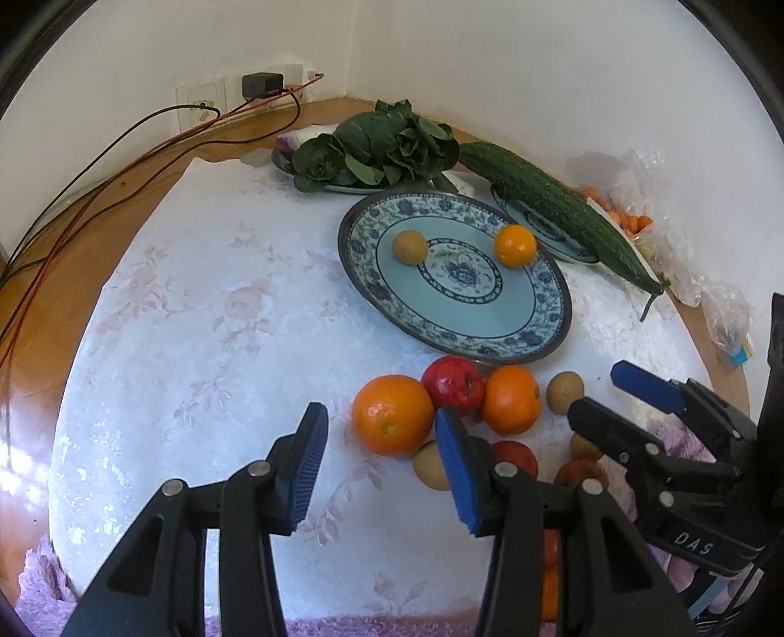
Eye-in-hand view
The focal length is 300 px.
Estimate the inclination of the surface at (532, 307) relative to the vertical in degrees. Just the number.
80
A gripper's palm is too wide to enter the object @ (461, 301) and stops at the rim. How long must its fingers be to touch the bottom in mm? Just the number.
14
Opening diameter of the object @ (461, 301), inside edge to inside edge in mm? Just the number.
164
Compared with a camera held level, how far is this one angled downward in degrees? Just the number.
50
